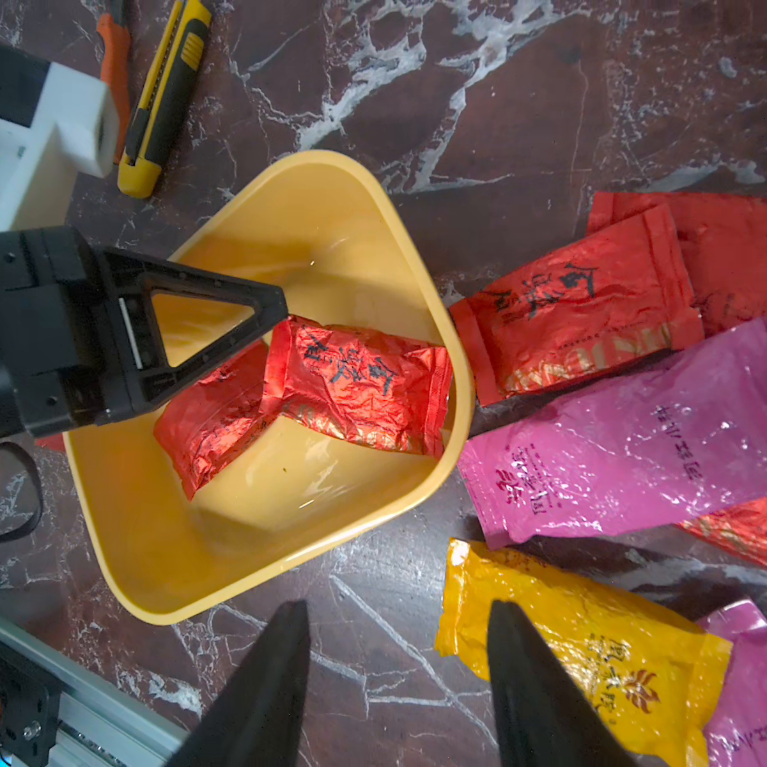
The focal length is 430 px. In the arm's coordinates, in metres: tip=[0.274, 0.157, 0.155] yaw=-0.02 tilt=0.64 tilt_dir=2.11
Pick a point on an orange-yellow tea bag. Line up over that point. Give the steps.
Orange-yellow tea bag: at (643, 661)
Where the gripper would land: (492, 505)
Offset right in the picture ≈ 0.062 m
Offset up in the picture ≈ -0.051 m
Picture right, in the arm's axes = (cos(yaw), sin(yaw)) = (cos(-0.02), sin(-0.02)) = (1.000, -0.020)
Picture up, in the arm's axes = (-sin(yaw), cos(yaw)) = (0.020, 1.000)
Move = offset right * picture right + offset up * picture up = 0.062 * (1.000, -0.020) + (-0.051) * (0.020, 1.000) = (0.061, -0.052) m
New position = tip + move = (0.274, 0.157) + (0.061, -0.052) = (0.335, 0.105) m
Distance to move = sqrt(0.061^2 + (-0.052)^2) = 0.080 m
Already lined up (within 0.02 m)? 0.080 >= 0.02, so no
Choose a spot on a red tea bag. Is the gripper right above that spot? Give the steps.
Red tea bag: at (353, 381)
Where the gripper would land: (492, 505)
Offset right in the picture ≈ -0.062 m
Offset up in the picture ≈ 0.057 m
Picture right, in the arm's axes = (cos(yaw), sin(yaw)) = (cos(-0.02), sin(-0.02)) = (1.000, -0.020)
Picture up, in the arm's axes = (-sin(yaw), cos(yaw)) = (0.020, 1.000)
Move = offset right * picture right + offset up * picture up = -0.062 * (1.000, -0.020) + 0.057 * (0.020, 1.000) = (-0.061, 0.058) m
New position = tip + move = (0.274, 0.157) + (-0.061, 0.058) = (0.213, 0.215) m
Distance to move = sqrt((-0.061)^2 + 0.058^2) = 0.084 m
Lined up (within 0.02 m)? 0.084 >= 0.02, so no
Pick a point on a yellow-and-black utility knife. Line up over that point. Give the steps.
Yellow-and-black utility knife: at (157, 118)
Where the gripper would land: (492, 505)
Offset right in the picture ≈ -0.236 m
Offset up in the picture ≈ 0.237 m
Picture right, in the arm's axes = (cos(yaw), sin(yaw)) = (cos(-0.02), sin(-0.02)) = (1.000, -0.020)
Picture up, in the arm's axes = (-sin(yaw), cos(yaw)) = (0.020, 1.000)
Move = offset right * picture right + offset up * picture up = -0.236 * (1.000, -0.020) + 0.237 * (0.020, 1.000) = (-0.231, 0.242) m
New position = tip + move = (0.274, 0.157) + (-0.231, 0.242) = (0.043, 0.399) m
Distance to move = sqrt((-0.231)^2 + 0.242^2) = 0.335 m
Already lined up (within 0.02 m)? 0.335 >= 0.02, so no
